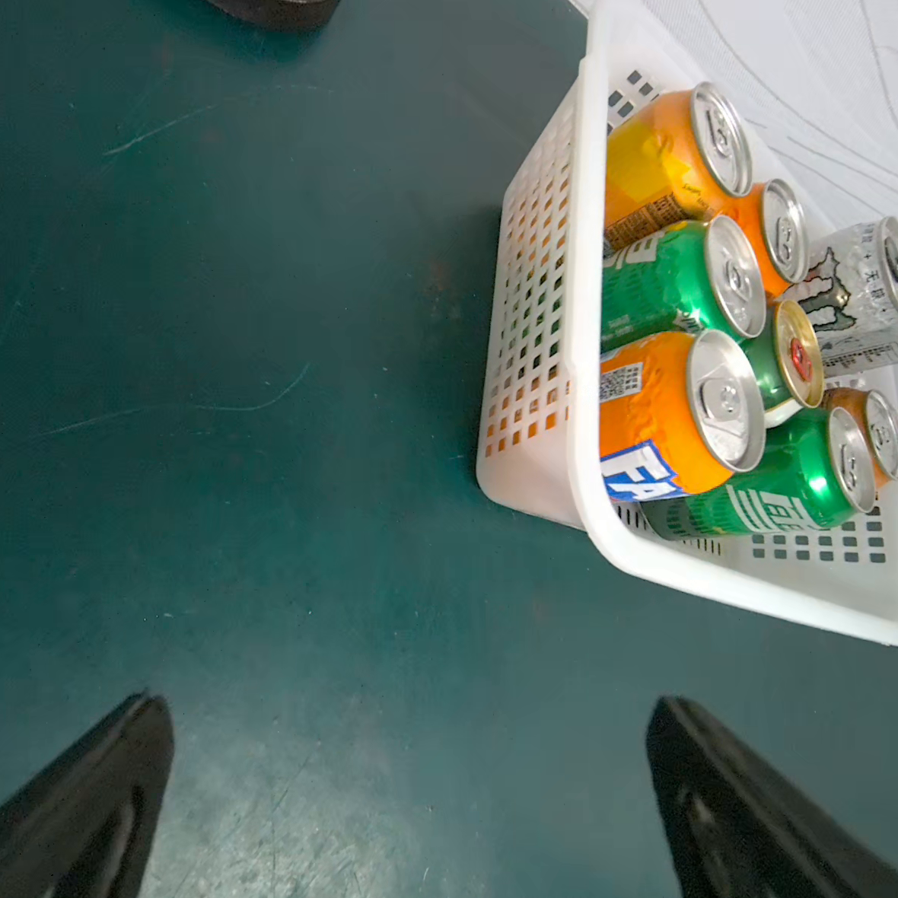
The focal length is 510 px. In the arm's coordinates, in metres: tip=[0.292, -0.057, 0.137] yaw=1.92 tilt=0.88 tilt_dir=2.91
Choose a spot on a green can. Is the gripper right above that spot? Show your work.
Green can: at (676, 279)
Going straight down, the gripper lands at: (230, 646)
Error right in the picture ≈ 0.150 m
Error up in the picture ≈ 0.140 m
Picture right, in the arm's axes = (cos(yaw), sin(yaw)) = (cos(1.92), sin(1.92)) = (-0.342, 0.940)
Picture up, in the arm's axes = (-sin(yaw), cos(yaw)) = (-0.940, -0.342)
Move = error right · picture right + error up · picture up = 0.150 · (-0.342, 0.940) + 0.140 · (-0.940, -0.342) = (-0.183, 0.093) m
Target = tip + move = (0.292, -0.057) + (-0.183, 0.093) = (0.109, 0.036) m
Length of the move = √((-0.183)² + 0.093²) = 0.205 m
Lined up (within 0.02 m)? 0.205 ≥ 0.02, so no
